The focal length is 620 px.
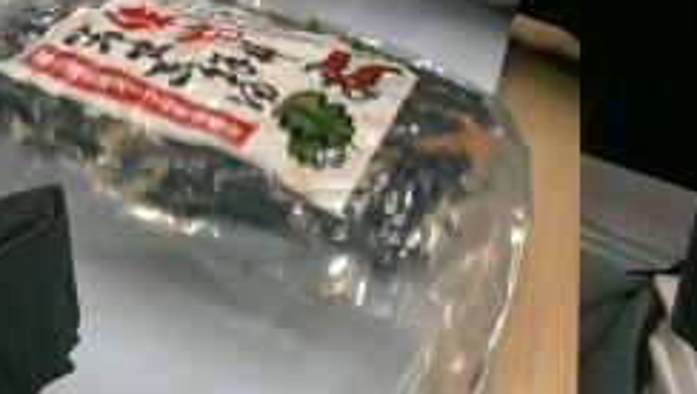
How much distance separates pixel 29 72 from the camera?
189 mm

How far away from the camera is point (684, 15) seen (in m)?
0.35

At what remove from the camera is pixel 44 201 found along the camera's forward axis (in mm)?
79

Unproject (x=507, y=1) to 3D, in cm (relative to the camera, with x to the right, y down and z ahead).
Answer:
(11.2, -14.0, 44.6)

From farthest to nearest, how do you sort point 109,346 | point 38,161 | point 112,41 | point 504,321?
point 504,321
point 112,41
point 38,161
point 109,346

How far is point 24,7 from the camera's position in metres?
0.22

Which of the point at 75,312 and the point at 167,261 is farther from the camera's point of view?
the point at 167,261

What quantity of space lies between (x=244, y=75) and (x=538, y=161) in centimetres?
18.2

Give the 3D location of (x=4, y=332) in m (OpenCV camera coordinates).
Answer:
(-0.040, 0.016, 0.069)

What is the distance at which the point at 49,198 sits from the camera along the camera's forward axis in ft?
0.26

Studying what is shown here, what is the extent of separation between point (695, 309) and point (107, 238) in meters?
0.16

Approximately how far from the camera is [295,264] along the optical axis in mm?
177

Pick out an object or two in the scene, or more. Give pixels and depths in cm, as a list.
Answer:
- packet (209, 118): 18.6 cm

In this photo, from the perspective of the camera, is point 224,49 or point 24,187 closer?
point 24,187

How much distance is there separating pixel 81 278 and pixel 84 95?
56 mm

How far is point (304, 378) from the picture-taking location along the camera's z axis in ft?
0.54

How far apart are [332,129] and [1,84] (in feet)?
0.34

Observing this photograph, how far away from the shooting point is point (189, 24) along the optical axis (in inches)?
8.76
